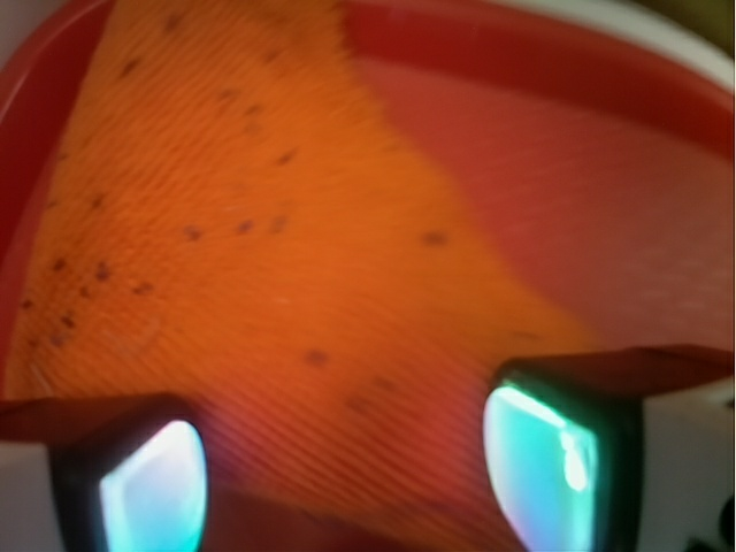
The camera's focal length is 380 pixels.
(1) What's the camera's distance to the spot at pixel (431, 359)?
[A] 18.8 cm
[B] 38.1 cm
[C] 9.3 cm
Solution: C
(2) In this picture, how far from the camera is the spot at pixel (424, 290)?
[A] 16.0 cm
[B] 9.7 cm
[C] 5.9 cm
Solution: B
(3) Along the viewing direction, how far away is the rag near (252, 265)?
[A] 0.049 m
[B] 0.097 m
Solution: B
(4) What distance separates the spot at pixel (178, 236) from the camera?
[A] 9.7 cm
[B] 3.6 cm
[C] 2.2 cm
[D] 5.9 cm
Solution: A
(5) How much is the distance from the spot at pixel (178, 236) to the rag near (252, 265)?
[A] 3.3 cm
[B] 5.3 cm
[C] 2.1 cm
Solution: C
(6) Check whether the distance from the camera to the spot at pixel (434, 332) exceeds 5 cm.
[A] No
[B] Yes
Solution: B
